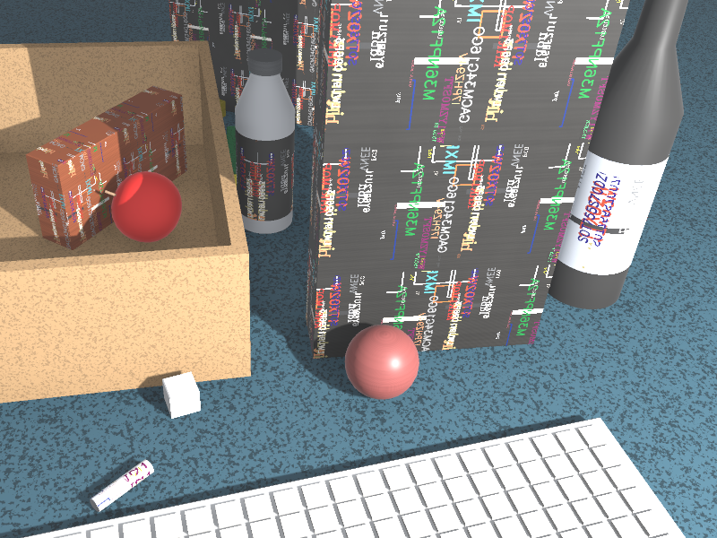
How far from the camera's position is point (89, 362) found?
57.9 cm

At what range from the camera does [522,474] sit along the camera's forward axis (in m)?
0.549

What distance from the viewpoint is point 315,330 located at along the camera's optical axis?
62.4cm

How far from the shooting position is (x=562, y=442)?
1.872 ft

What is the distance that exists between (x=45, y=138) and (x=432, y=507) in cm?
59.0

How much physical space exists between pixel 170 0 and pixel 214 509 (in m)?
0.621

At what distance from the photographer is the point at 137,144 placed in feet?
2.498

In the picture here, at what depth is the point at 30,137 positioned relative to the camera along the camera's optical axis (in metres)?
0.852

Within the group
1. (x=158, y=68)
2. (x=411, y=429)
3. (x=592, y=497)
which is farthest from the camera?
(x=158, y=68)

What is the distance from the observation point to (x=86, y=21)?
117.0cm

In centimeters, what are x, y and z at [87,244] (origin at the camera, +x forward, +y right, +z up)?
(73.8, -25.2, 2.3)

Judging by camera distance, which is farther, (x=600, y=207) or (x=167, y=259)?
(x=600, y=207)

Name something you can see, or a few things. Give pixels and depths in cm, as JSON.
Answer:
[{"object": "block", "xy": [181, 394], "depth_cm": 57.4}, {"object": "battery", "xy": [121, 485], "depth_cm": 52.3}, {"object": "ball", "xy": [382, 361], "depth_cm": 57.8}, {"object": "bottle", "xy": [264, 145], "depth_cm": 71.8}]

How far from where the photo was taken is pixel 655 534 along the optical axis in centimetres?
51.7

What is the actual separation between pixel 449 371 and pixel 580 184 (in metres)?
0.190

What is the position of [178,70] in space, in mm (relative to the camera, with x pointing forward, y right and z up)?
(842, -191, 211)

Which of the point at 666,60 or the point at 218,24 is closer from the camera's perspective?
the point at 666,60

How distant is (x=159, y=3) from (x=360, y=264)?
83.9cm
